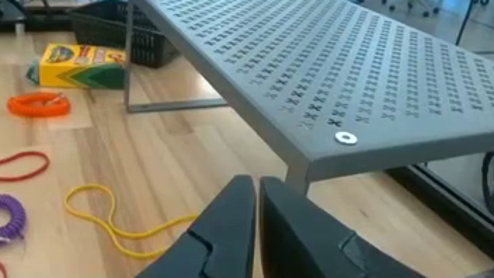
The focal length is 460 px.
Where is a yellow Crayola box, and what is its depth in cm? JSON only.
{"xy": [77, 65], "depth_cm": 51.7}
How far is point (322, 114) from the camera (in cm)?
21.2
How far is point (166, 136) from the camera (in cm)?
45.1
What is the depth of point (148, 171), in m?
0.393
